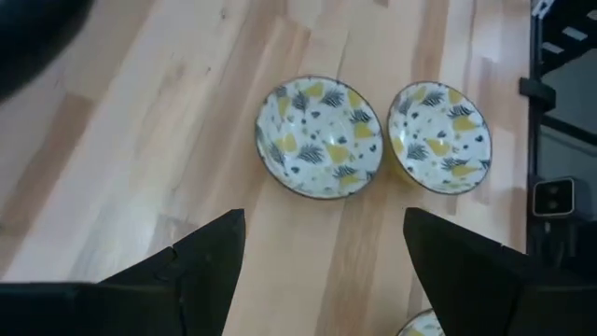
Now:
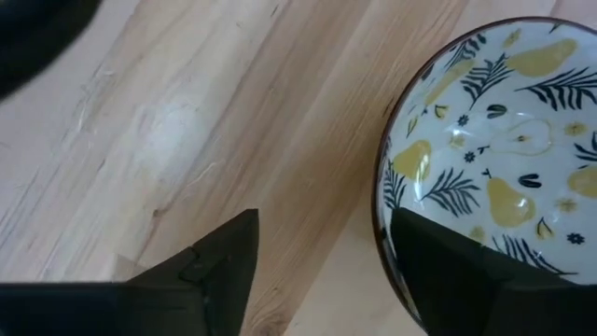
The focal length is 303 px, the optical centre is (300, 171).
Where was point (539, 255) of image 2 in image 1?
[351, 168]
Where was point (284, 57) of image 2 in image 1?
[219, 113]
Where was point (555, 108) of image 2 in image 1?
[335, 107]
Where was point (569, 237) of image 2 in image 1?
[359, 156]
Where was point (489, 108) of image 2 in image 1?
[312, 113]
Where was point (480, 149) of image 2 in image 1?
[317, 132]
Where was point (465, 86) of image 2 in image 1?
[295, 106]
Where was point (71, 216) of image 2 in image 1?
[133, 198]
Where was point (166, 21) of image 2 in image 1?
[164, 109]
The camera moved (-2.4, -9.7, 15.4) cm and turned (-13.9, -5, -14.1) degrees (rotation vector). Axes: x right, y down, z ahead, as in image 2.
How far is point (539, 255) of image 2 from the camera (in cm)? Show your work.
Match in image 1: (351, 168)
Lens distortion: small
Corrected for the turn = (351, 168) rotated by (13.9, 5, 14.1) degrees = (389, 110)
Shift in x = 389 − 539 = -150 px
Pixels from centre = 389 − 300 = 89 px
Depth = (focal length × move right − pixels from centre × move ahead) / shift = (303 × (-2.4) − 89 × 15.4) / (-150) = (-727.2 − 1370.6) / (-150) = -2097.8 / (-150) = 14.0 cm
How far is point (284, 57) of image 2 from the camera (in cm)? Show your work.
Match in image 1: (219, 113)
Lens distortion: small
Corrected for the turn = (219, 113) rotated by (13.9, 5, 14.1) degrees = (268, 17)
Shift in y = 17 − 57 = -40 px
Pixels from centre = 17 − 171 = -154 px
Depth = (focal length × move down − pixels from centre × move ahead) / shift = (303 × (-9.7) − (-154) × 15.4) / (-40) = (-2939.1 − (-2371.6)) / (-40) = -567.5 / (-40) = 14.2 cm
